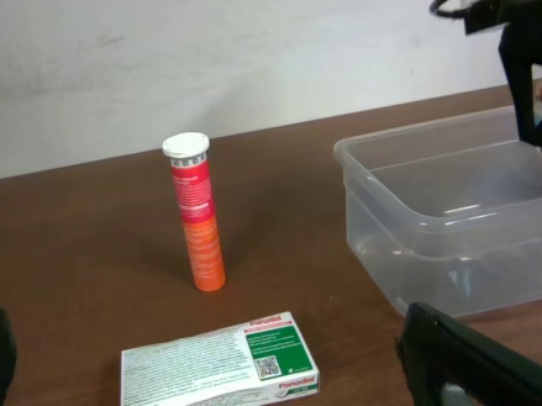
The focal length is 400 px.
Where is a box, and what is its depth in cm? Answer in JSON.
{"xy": [472, 243], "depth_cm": 24.2}
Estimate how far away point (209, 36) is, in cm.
57.2
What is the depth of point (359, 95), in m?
0.643
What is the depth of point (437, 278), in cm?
25.8
